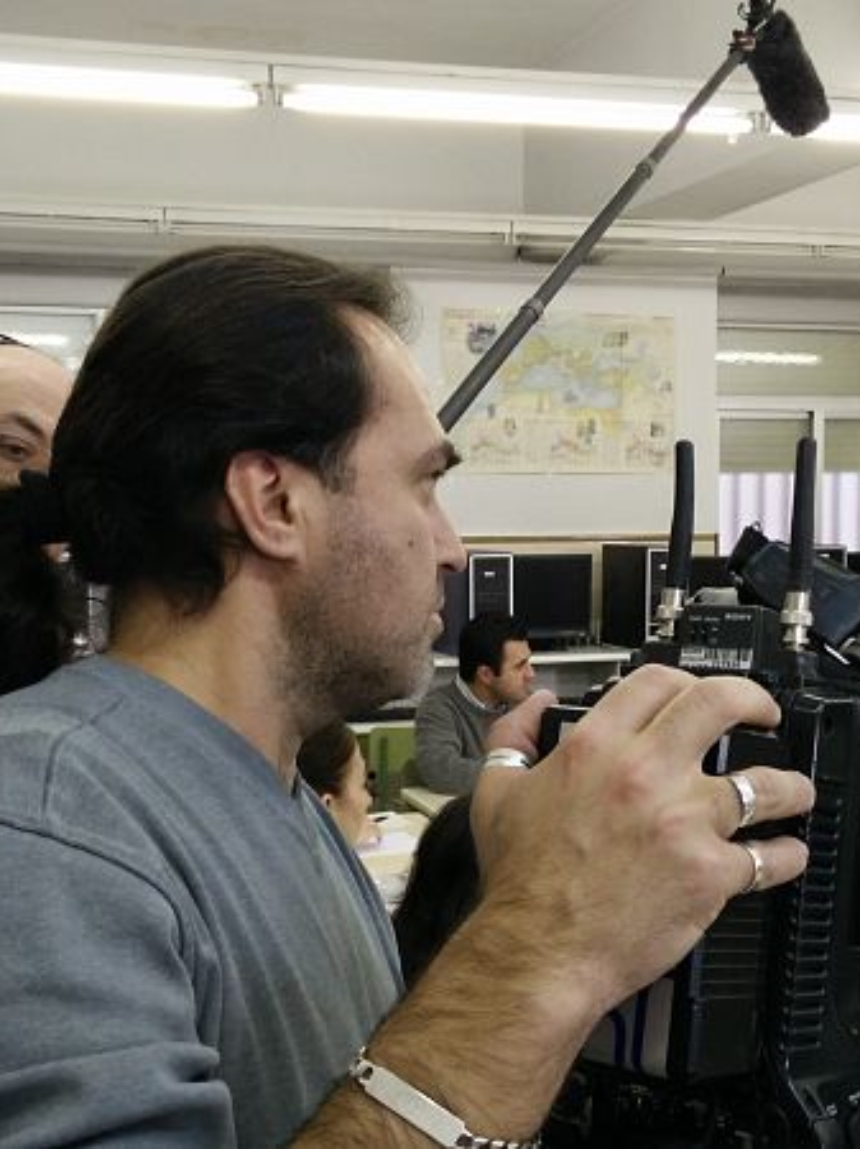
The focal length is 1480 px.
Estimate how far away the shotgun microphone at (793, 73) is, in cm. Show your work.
Opposite edges: (760, 18), (810, 134)
Actual span across the view ≈ 16.7 cm
Apparent span = sqrt((810 - 760)^2 + (134 - 18)^2) = 126 px
Depth = focal length * actual span / apparent span = 1480 * 16.7 / 126 = 196.2 cm
